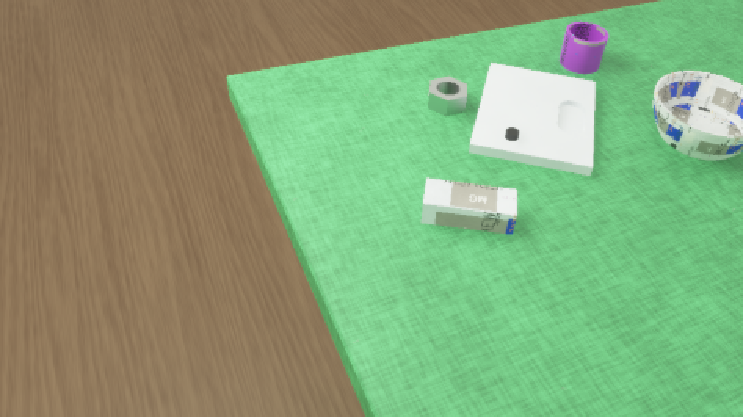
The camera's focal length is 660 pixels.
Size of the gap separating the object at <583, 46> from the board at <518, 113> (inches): 1 inch
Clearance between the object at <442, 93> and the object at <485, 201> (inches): 5 inches
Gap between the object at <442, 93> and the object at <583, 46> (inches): 6 inches
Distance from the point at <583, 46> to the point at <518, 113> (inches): 5 inches
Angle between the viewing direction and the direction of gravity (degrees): 45 deg
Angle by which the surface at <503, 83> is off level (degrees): 0 deg
